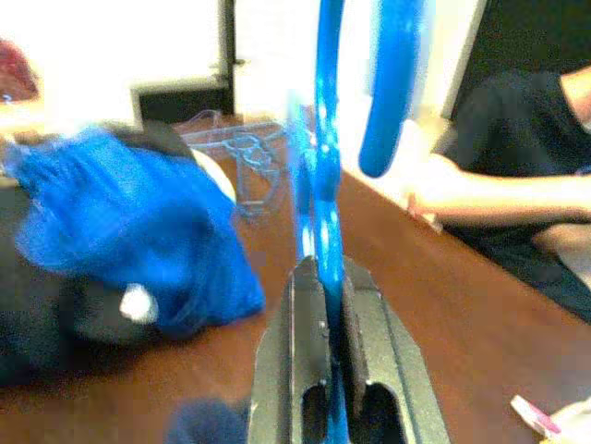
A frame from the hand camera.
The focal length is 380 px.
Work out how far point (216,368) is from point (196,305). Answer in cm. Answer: Just about 6.8 cm.
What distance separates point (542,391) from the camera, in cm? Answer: 38.5 cm or so.
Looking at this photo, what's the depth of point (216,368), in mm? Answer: The camera is 382 mm from point (216,368).
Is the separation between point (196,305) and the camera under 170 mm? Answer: No.
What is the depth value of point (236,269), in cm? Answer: Point (236,269) sits about 40.7 cm away.
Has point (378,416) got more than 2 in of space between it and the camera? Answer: Yes.
